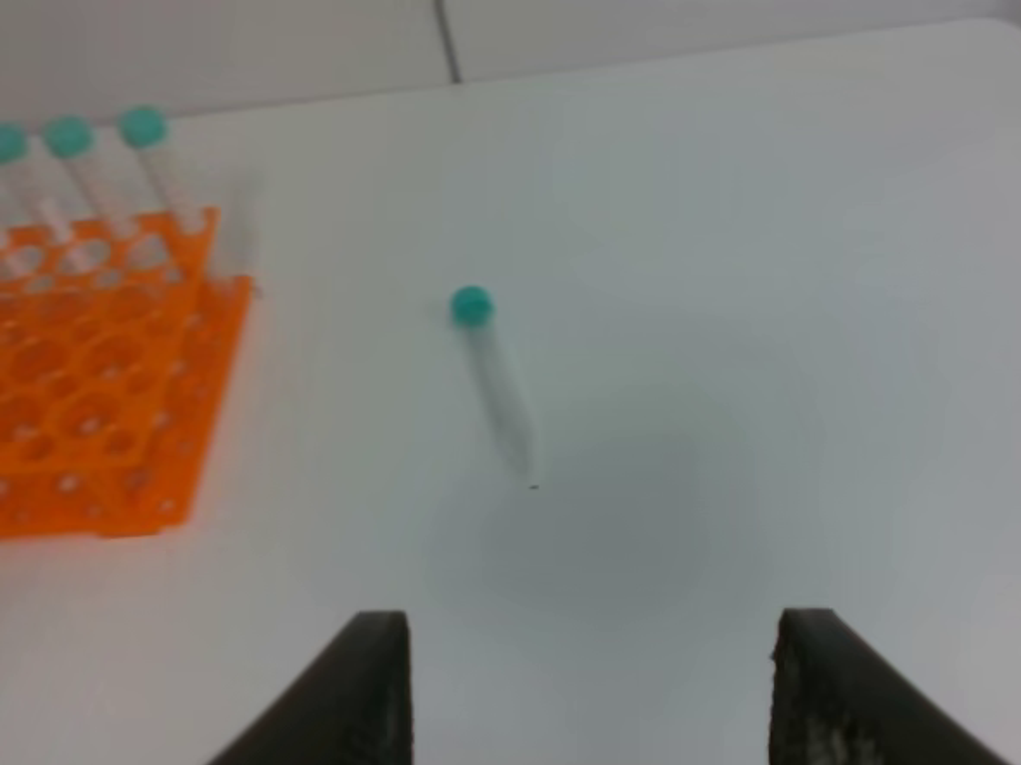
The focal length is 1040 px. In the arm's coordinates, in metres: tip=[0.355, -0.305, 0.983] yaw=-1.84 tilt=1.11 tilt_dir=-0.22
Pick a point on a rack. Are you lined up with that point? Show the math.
Rack: pixel (97, 406)
Spot straight below the gripper: below the image
Error right in the image ~ -0.223 m
Error up in the image ~ 0.257 m
Image right, in the arm's axes = (cos(yaw), sin(yaw)) = (cos(-1.84), sin(-1.84)) = (-0.266, -0.964)
Image up, in the arm's axes = (-sin(yaw), cos(yaw)) = (0.964, -0.266)
Move = error right * image right + error up * image up = -0.223 * (-0.266, -0.964) + 0.257 * (0.964, -0.266) = (0.307, 0.147) m
Target = tip + move = (0.355, -0.305) + (0.307, 0.147) = (0.662, -0.158) m
Length of the move = sqrt(0.307**2 + 0.147**2) = 0.340 m
Lined up (within 0.02 m)? 0.340 >= 0.02, so no
